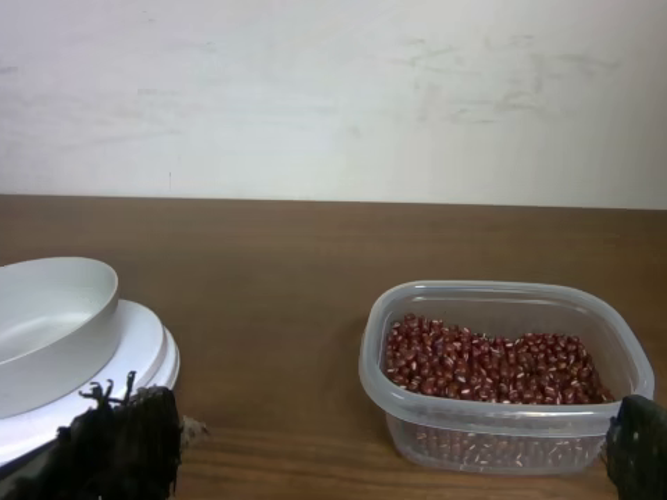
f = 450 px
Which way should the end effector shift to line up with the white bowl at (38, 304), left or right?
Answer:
left
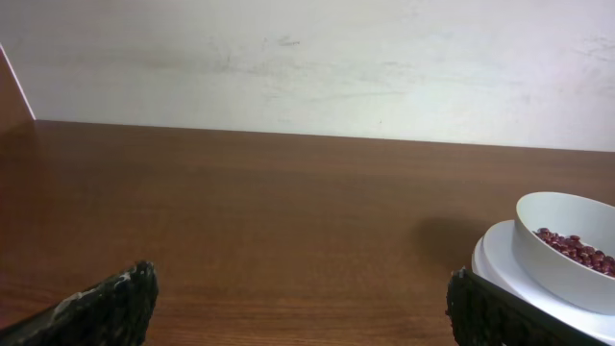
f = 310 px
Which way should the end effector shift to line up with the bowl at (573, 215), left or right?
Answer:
right
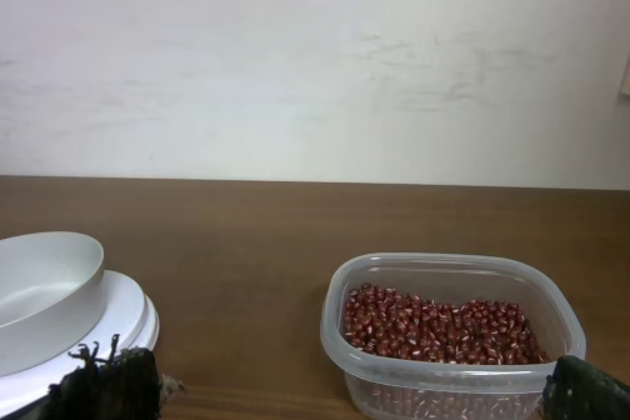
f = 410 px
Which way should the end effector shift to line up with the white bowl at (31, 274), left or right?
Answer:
left
